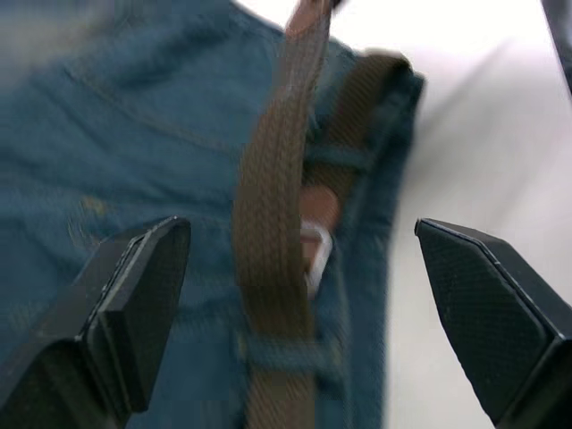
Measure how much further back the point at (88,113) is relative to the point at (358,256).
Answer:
1.7 in
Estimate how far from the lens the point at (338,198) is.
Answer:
8.9 in
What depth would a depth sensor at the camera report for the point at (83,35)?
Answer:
12.8 in
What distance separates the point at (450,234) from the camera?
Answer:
3.3 in
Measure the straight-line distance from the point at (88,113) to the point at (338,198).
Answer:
7.8 in
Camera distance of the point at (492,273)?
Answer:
2.7 in
